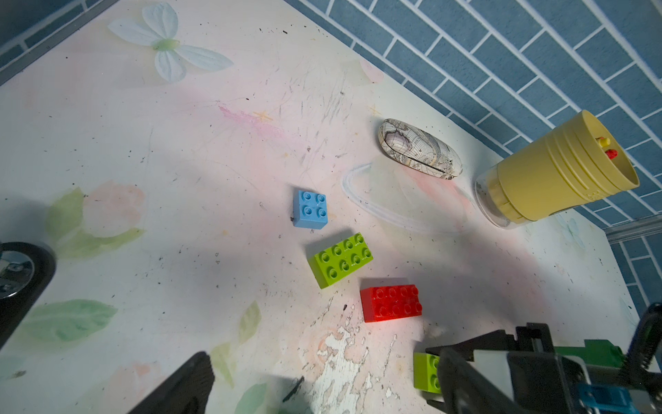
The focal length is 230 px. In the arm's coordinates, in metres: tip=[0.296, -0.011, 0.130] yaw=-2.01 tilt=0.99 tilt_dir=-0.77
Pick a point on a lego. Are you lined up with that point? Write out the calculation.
Lego: pixel (340, 259)
Where the gripper would land if lowered straight down: (260, 346)
Gap right in the image ≈ 0.068 m
Gap up in the image ≈ 0.073 m
Image right, in the arm's axes = (cos(yaw), sin(yaw)) = (cos(-2.01), sin(-2.01)) = (-0.425, -0.905)
Image up, in the arm's axes = (-sin(yaw), cos(yaw)) = (0.905, -0.425)
Move = gap right × image right + gap up × image up = 0.068 × (-0.425, -0.905) + 0.073 × (0.905, -0.425) = (0.037, -0.093) m
Target = tip + move = (0.296, -0.011) + (0.037, -0.093) = (0.333, -0.104) m
Distance to move = √(0.037² + (-0.093)²) = 0.100 m
Lined up (within 0.02 m)? 0.100 ≥ 0.02, so no
